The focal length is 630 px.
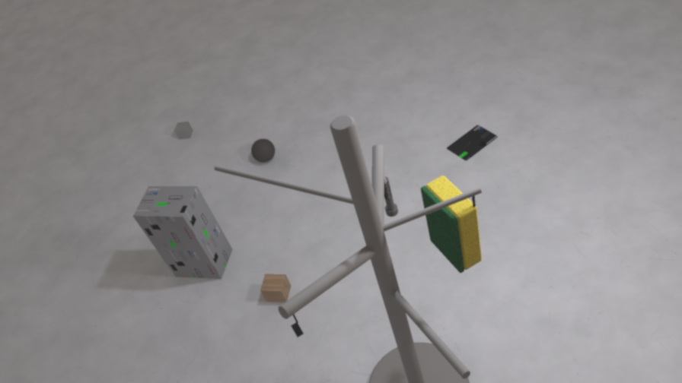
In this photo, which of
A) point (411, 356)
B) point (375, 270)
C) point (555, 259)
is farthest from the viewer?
point (555, 259)

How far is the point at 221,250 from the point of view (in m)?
1.12

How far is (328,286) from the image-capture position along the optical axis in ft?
1.98

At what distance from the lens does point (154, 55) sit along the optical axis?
1.68 metres

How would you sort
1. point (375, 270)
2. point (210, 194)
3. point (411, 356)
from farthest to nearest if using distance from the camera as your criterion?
point (210, 194) > point (411, 356) > point (375, 270)

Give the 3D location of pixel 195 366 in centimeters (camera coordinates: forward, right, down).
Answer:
(101.0, -23.2, 27.9)

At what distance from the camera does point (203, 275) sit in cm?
112.1

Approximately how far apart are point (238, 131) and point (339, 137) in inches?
35.11

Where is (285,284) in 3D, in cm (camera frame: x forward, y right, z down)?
(105.1, -9.1, 15.5)

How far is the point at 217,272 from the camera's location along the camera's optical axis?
1.10m

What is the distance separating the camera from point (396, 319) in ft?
2.43

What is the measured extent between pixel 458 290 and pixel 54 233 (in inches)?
32.61

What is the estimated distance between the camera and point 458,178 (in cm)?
115.7

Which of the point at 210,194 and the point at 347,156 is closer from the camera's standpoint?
the point at 347,156

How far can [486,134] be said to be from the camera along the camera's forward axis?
1.22 m

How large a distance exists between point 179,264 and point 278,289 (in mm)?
198

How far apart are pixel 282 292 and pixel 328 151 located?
35.7 centimetres

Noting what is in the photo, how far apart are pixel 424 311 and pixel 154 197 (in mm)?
474

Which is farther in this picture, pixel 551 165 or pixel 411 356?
pixel 551 165

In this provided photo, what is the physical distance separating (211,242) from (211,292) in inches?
3.63

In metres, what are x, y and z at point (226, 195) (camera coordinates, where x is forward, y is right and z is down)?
(1.260, -0.228, 0.008)

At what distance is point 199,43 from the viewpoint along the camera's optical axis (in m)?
1.68

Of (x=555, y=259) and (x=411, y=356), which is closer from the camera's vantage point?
(x=411, y=356)
